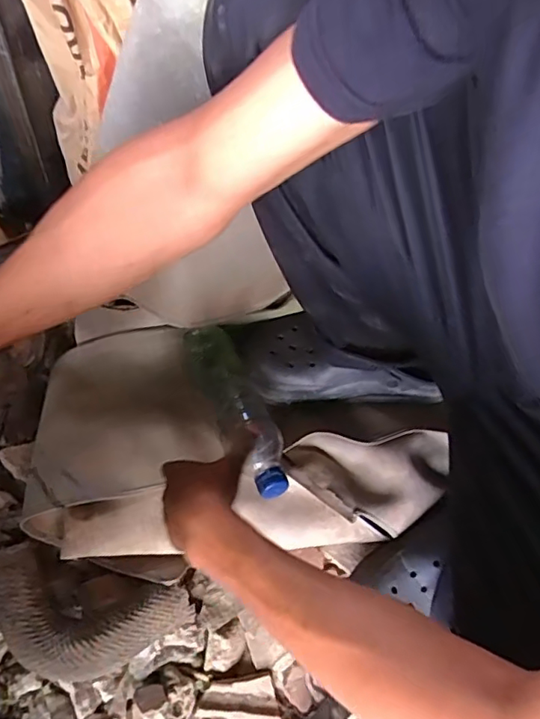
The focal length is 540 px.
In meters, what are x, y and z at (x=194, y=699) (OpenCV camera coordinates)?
(-0.081, 0.364, 0.578)

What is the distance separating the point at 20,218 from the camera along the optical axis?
0.676m

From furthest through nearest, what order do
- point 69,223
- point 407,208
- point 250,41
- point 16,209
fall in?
1. point 16,209
2. point 407,208
3. point 69,223
4. point 250,41

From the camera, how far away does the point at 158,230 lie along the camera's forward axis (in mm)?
362

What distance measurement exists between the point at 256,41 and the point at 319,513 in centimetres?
46.4

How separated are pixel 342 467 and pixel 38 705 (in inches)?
16.19

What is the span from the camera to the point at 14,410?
0.647 meters

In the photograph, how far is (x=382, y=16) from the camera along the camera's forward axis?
25.2 cm

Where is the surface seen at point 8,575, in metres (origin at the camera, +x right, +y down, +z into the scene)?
(-0.263, 0.217, 0.545)

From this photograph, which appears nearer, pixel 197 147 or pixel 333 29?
pixel 333 29

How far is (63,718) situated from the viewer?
0.564 metres

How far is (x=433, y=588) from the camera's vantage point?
56.1cm

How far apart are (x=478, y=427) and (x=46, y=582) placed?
1.559ft

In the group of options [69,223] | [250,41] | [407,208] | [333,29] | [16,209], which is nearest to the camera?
[333,29]

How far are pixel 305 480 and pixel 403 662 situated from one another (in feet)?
1.002

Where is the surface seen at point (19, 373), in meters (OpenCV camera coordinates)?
(-0.285, 0.016, 0.614)

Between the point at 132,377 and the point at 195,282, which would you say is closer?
the point at 195,282

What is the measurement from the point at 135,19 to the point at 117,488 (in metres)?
0.439

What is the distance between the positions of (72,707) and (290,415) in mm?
392

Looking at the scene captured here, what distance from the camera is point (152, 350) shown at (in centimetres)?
66.2

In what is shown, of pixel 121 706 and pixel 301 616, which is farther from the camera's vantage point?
pixel 121 706

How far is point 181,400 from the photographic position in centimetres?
64.6

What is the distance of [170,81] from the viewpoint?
0.470 m
